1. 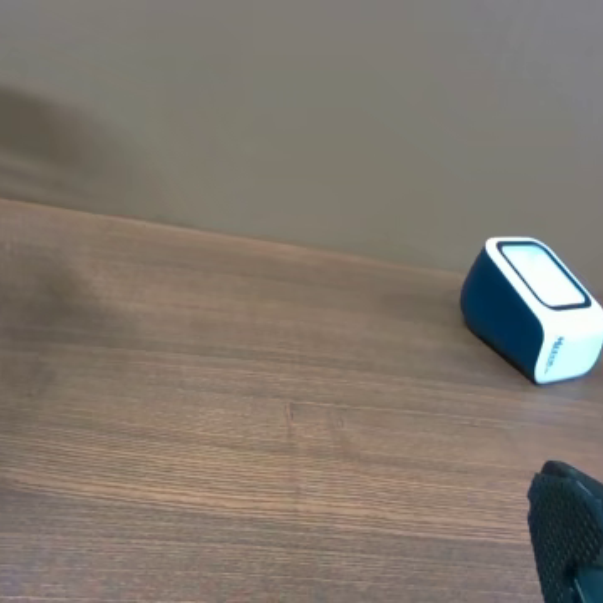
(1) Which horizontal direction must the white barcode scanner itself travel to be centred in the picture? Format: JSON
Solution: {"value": "left"}
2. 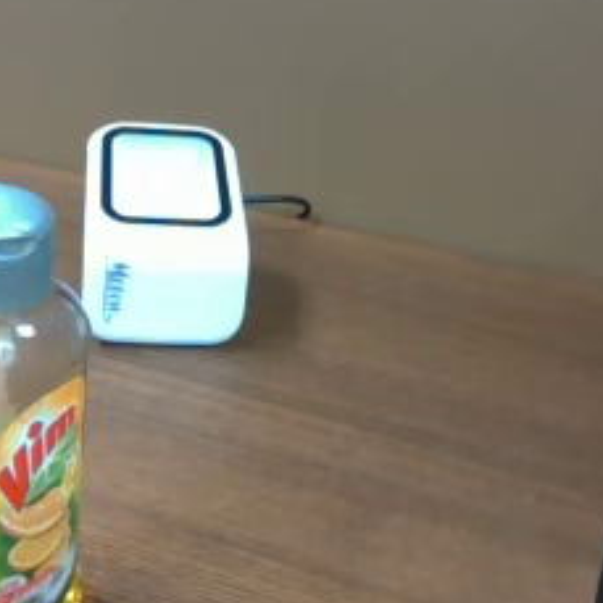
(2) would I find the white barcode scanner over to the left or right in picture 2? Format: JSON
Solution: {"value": "left"}
